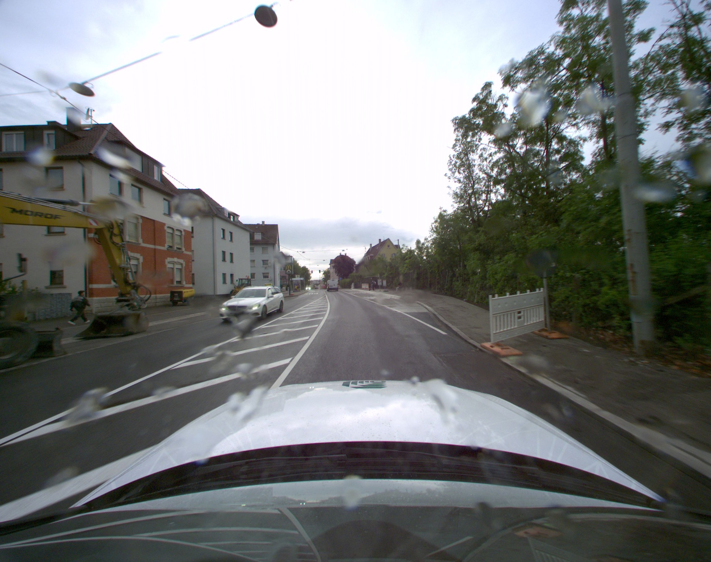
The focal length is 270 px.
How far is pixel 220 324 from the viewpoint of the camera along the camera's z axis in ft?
34.8

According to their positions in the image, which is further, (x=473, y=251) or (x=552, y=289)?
(x=473, y=251)

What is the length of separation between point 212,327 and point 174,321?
4.32m

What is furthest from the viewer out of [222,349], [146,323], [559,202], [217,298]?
[217,298]

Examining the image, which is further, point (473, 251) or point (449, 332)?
point (473, 251)

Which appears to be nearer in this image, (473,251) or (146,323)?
(146,323)

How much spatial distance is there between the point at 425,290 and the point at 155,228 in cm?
2665

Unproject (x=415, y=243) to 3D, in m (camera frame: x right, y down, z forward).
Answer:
(6.20, -4.02, 29.93)

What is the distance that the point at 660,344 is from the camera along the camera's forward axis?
4.37 metres

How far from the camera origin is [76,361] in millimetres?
5758

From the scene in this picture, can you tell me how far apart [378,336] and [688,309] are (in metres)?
5.68

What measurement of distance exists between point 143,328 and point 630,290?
13596 millimetres

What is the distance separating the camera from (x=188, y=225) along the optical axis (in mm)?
26415

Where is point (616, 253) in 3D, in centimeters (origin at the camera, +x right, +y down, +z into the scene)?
(690, -70, 716)

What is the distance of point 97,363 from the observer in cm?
558

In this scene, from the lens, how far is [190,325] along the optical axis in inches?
423

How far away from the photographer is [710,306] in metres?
3.77

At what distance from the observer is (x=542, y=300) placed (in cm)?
655

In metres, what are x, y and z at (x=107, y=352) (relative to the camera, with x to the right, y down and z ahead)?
(-6.16, 1.76, 6.48)

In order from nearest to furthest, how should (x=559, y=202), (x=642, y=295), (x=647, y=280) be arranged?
(x=642, y=295) < (x=647, y=280) < (x=559, y=202)

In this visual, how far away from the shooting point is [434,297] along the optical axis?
21.5 meters

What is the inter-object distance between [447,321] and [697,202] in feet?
20.4

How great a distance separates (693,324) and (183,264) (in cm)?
3082
